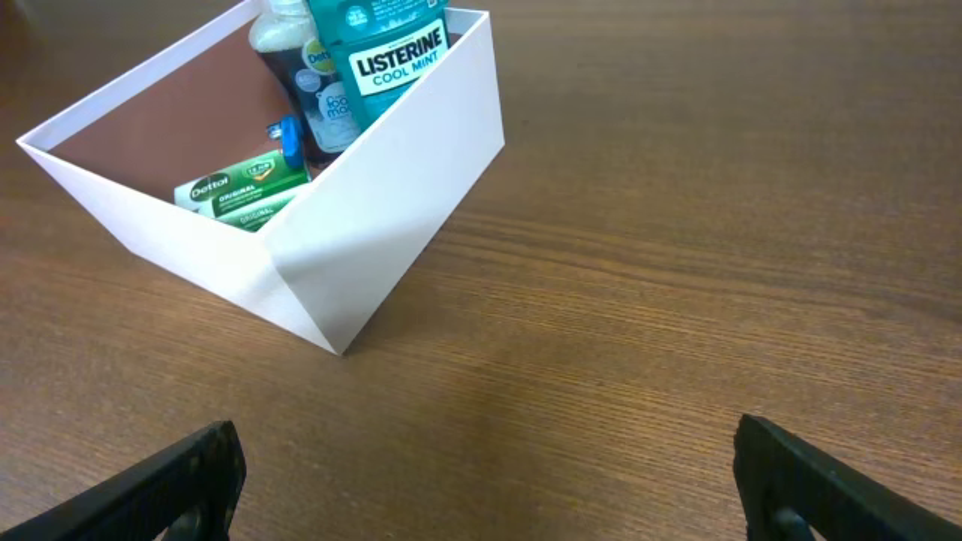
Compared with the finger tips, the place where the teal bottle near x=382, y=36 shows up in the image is higher.
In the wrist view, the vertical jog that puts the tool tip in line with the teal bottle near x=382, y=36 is 7.6 cm up.
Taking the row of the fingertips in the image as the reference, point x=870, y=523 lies below it.
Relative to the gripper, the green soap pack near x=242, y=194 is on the left.
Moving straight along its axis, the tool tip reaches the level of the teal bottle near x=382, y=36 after 21.0 cm.
